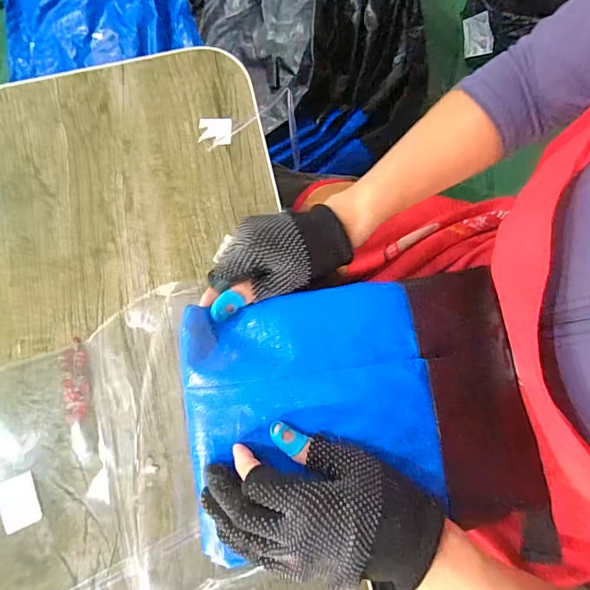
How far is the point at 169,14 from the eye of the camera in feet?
3.05

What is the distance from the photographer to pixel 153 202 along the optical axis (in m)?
0.44

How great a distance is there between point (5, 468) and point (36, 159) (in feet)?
0.98

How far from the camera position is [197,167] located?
447 millimetres

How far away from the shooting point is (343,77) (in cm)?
82.8

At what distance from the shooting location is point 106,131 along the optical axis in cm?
45.9

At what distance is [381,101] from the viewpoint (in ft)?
2.78

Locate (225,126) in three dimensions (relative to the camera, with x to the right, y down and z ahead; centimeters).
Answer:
(-7.2, -17.4, 45.5)

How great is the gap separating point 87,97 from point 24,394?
0.31m

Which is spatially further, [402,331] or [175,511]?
[175,511]

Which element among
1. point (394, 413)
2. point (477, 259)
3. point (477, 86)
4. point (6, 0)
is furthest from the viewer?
point (6, 0)

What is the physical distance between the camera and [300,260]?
345mm

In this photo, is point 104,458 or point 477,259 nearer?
point 104,458

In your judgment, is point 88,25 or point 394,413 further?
point 88,25

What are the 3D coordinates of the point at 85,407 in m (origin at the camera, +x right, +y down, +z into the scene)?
(-0.187, 0.101, 0.392)

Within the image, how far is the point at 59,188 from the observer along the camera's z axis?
0.44 m

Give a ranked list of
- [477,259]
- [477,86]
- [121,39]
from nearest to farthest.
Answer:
[477,86]
[477,259]
[121,39]

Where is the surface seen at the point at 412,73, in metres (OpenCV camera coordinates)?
(0.228, -0.429, 0.853)

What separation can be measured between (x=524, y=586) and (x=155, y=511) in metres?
0.28

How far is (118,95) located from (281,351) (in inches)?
13.38

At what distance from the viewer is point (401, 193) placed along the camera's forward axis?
14.21 inches

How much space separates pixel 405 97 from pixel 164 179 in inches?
23.86

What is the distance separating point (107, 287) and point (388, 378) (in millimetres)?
275
